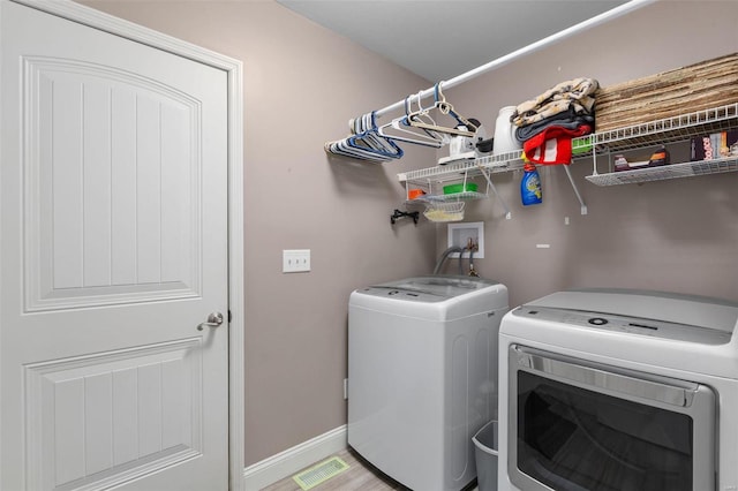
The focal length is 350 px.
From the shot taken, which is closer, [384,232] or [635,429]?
[635,429]

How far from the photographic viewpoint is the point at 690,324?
105cm

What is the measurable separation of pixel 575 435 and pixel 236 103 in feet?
6.28

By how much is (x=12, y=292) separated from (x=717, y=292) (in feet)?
9.01

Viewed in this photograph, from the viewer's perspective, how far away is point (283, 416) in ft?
6.02

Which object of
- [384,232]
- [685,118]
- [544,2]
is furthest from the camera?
[384,232]

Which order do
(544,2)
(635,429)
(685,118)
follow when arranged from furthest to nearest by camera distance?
(544,2) > (685,118) > (635,429)

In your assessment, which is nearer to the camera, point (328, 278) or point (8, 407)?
point (8, 407)

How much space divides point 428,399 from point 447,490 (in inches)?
16.1

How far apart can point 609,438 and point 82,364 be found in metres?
1.84

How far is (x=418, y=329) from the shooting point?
62.9 inches

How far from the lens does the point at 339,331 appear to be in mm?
2070

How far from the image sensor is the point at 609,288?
166 cm

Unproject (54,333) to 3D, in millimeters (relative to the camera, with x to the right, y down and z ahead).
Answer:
(-1126, 316, 1246)

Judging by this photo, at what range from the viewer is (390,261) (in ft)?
7.65

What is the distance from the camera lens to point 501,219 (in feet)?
7.33

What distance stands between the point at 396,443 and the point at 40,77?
207 cm

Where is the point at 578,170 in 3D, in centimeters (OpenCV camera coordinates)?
(115, -42, 191)

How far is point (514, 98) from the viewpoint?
2.17 metres

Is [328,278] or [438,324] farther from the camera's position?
[328,278]

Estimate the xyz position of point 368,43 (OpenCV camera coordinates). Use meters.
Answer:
(0.00, -1.25, 2.14)

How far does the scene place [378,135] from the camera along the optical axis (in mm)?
1792

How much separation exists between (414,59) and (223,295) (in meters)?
1.90
